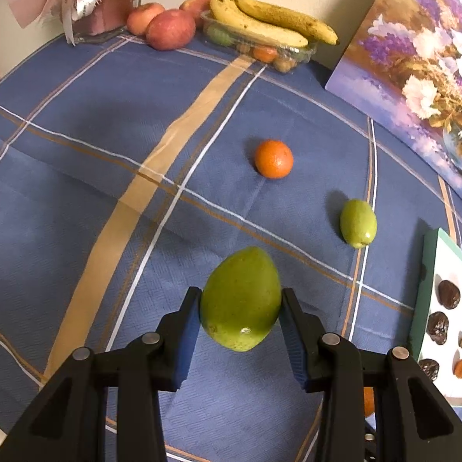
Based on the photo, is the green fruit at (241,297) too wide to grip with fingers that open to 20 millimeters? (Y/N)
Y
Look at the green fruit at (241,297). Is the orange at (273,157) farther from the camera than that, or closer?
Farther
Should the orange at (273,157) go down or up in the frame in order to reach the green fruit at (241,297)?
Down
